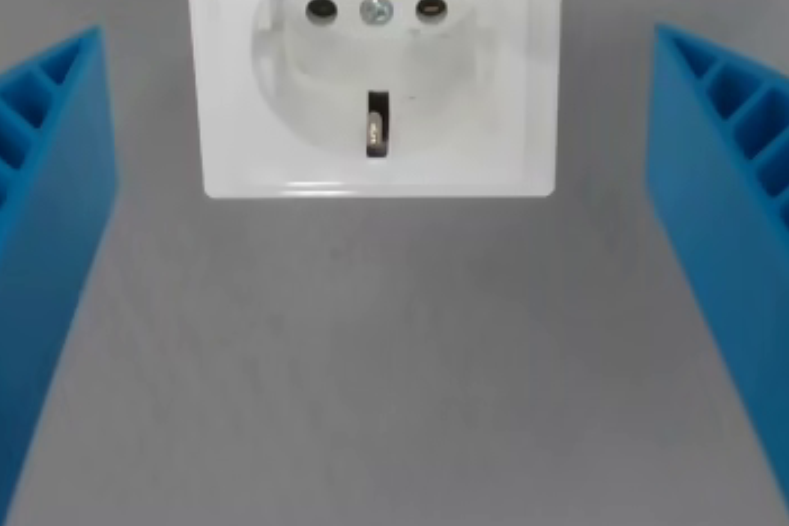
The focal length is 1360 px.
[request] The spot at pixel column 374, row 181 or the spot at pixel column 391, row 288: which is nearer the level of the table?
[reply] spot at pixel column 391, row 288
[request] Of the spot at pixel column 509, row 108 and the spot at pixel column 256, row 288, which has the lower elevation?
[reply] spot at pixel column 256, row 288
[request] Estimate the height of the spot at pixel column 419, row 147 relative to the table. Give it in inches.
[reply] 2.0
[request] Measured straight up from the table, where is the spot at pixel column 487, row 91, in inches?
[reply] 1.9
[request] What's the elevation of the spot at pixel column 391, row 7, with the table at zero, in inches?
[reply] 1.3
